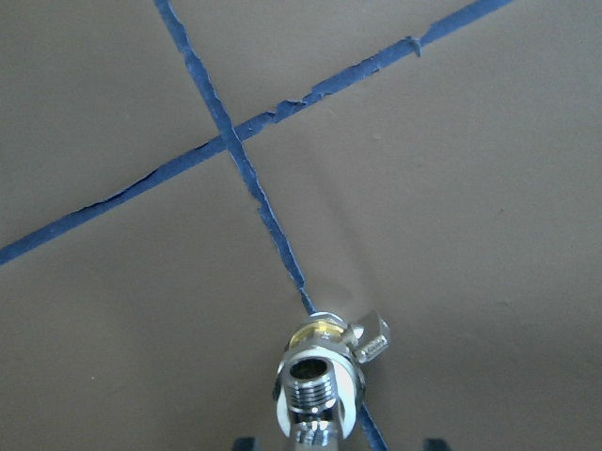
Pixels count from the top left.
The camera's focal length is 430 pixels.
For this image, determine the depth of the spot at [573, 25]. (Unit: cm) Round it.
It's about 25cm away.
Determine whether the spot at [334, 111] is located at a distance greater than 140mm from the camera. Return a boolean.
True
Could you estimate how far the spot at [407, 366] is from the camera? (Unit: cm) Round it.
27cm or so.
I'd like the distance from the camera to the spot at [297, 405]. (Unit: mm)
The camera is 173mm from the spot at [297, 405].
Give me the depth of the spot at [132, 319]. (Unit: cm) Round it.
The depth is 29cm.
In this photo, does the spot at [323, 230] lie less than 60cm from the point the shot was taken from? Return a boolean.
True
